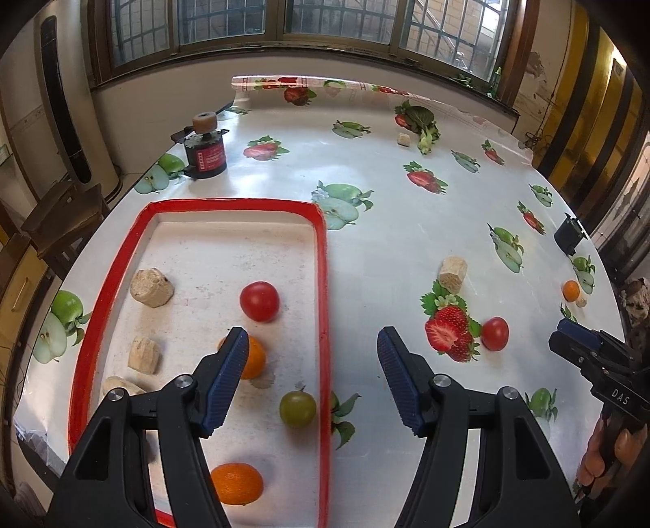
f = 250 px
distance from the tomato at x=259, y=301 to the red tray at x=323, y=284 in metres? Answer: ~0.053 meters
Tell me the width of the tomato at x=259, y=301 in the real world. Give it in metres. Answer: ~0.032 meters
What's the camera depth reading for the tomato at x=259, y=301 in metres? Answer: ~0.188 meters
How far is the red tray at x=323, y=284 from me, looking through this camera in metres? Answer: ~0.201 meters
